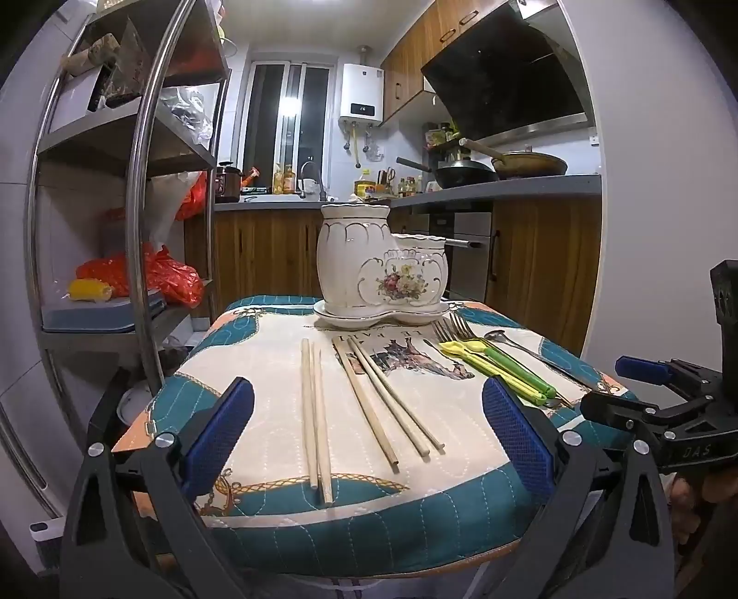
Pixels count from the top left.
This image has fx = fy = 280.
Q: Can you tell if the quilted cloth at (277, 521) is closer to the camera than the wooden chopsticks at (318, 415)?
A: yes
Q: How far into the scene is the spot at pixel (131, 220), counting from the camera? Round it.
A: 34 centimetres
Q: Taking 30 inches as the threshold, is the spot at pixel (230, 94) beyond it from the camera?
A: yes
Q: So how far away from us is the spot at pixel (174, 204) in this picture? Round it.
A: 85 centimetres
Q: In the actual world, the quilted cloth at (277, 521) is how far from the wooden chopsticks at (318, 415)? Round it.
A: 8 centimetres
